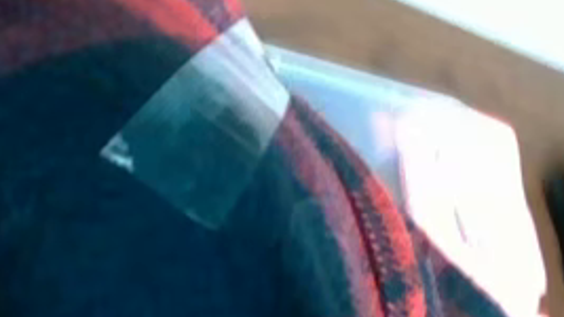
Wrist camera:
Query: Is the spot at pixel (476, 1) nearer than 1100 mm to the camera or not? Yes or no?
Result: Yes.
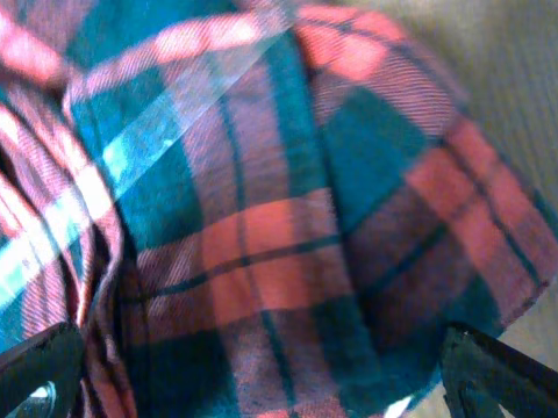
Query: Is the spot at pixel (273, 150) nearer than 200 mm to the camera or not? Yes or no?
Result: Yes.
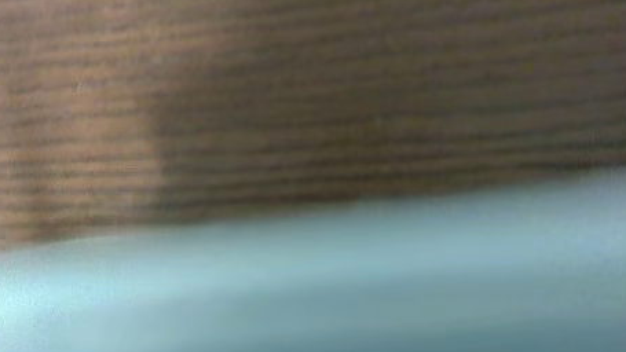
Query: Is the spot at pixel (142, 52) nearer than 230 mm to the camera or not? Yes or no?
Result: Yes.
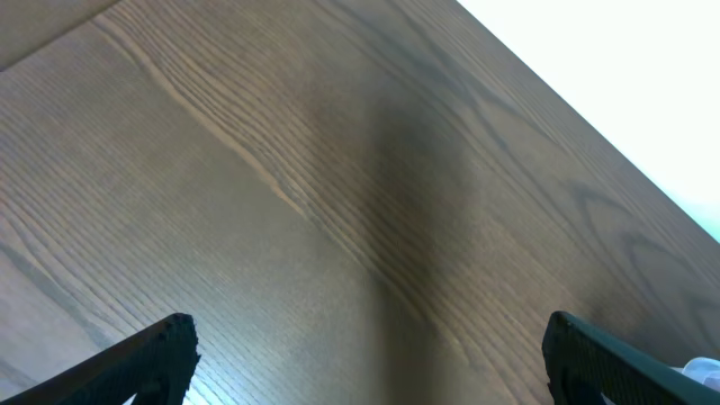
Query: Is the spot at pixel (695, 304) nearer than 900 mm to the camera or not? Yes or no?
Result: Yes.
